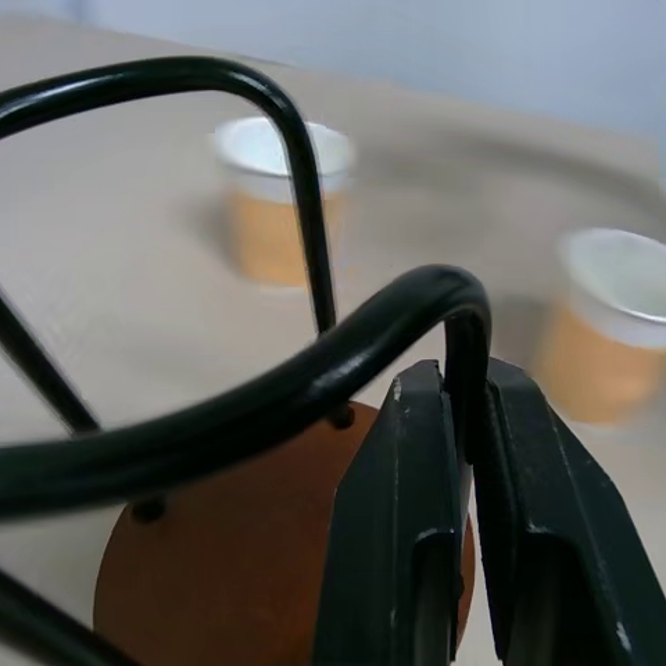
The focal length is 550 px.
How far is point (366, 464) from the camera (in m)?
0.068
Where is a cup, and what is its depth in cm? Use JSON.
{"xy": [601, 346], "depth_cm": 24.3}
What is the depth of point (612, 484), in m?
0.065
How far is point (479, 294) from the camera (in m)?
0.072
